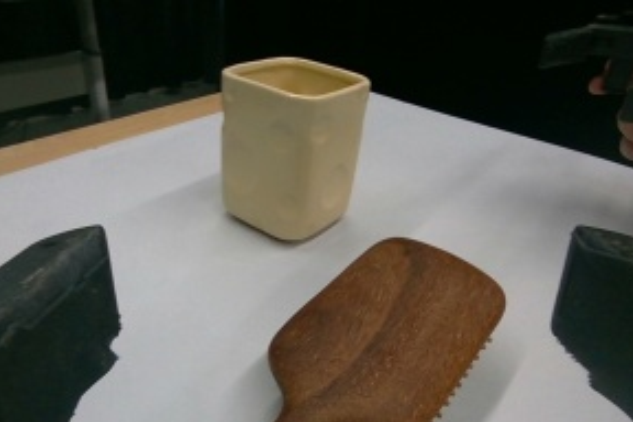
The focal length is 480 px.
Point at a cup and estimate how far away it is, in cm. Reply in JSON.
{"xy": [295, 102], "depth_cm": 28.6}
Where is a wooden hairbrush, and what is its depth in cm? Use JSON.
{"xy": [372, 352], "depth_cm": 21.3}
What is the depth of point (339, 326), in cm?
22.5
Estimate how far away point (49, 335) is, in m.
0.074
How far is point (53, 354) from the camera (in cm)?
7.6
